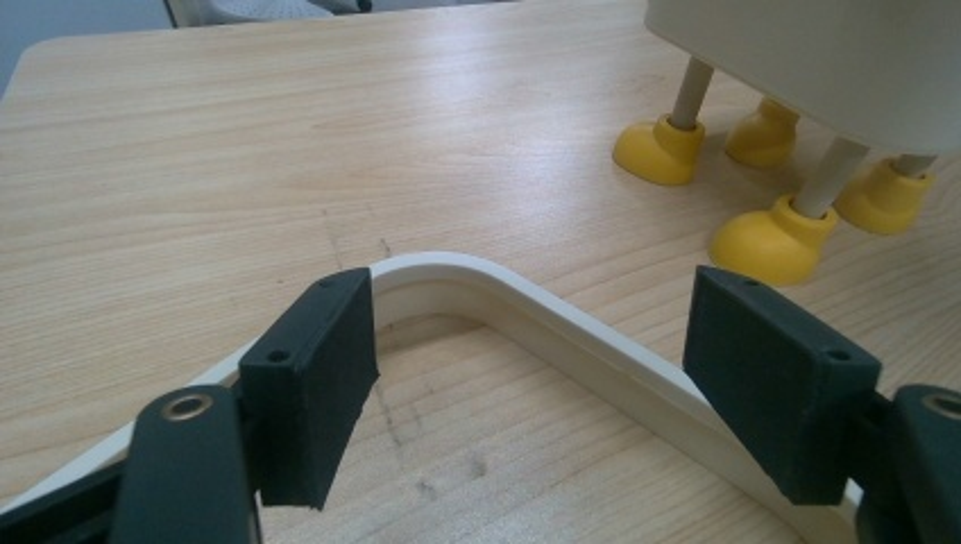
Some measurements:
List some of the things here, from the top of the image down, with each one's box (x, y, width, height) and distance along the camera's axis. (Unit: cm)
- white toy with yellow feet: [614, 0, 347, 286]; 15.0 cm
- white plastic frame: [5, 252, 854, 292]; 15.1 cm

